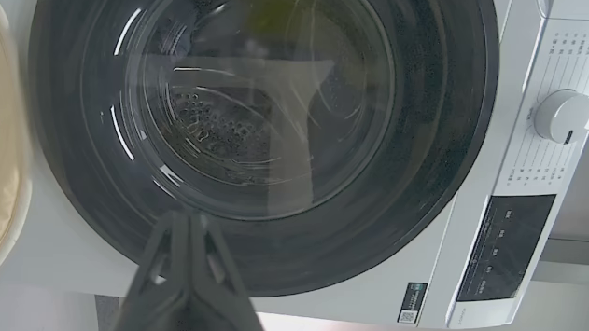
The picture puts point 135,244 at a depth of 21.0 inches.
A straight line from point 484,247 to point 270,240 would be 10.1 inches long.
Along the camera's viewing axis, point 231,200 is 22.5 inches out.
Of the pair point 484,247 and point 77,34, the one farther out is point 484,247.
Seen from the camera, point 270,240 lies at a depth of 22.4 inches.
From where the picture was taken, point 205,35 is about 20.3 inches away.
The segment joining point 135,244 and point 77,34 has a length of 9.9 inches.
